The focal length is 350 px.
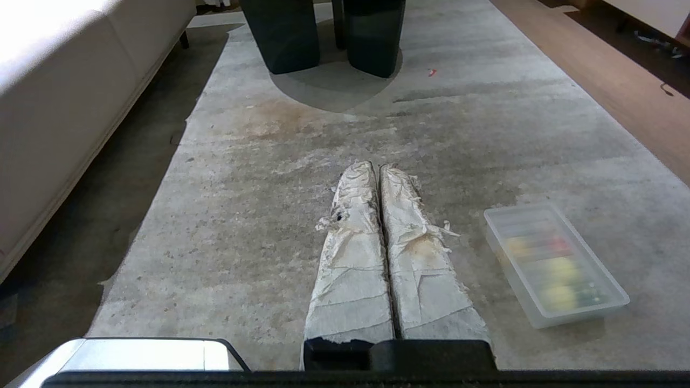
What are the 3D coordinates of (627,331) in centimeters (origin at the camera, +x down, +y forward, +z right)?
(27.1, 67.7, 56.3)

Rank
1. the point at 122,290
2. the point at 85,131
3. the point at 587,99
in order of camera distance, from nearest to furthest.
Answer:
the point at 122,290, the point at 85,131, the point at 587,99

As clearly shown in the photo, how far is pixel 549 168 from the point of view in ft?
3.30

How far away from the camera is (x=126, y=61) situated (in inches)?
45.72

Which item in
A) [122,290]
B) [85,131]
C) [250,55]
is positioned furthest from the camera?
[250,55]

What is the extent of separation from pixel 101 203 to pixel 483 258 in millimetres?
1103

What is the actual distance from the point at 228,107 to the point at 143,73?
313mm

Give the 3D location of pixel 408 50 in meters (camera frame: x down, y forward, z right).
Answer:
(-0.679, 1.616, 0.300)

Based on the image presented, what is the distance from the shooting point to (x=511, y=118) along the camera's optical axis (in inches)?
46.71

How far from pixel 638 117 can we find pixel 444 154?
0.70 m

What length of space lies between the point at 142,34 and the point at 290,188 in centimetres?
84.4

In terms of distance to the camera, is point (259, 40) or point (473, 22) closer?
point (259, 40)

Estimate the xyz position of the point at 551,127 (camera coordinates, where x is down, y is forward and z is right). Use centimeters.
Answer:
(-22.5, 113.7, 68.8)

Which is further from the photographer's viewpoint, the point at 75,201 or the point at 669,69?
the point at 669,69

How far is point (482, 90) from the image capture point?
1.33m

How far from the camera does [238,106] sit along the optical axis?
1382 mm

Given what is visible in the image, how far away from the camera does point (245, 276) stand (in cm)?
83.9

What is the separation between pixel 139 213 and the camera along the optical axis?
101.3 centimetres

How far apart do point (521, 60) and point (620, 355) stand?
124.0 centimetres

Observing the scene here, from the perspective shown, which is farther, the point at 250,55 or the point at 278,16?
the point at 250,55

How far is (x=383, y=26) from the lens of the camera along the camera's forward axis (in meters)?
1.27

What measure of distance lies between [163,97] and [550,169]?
150.6cm

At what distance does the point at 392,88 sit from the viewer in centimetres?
138.5
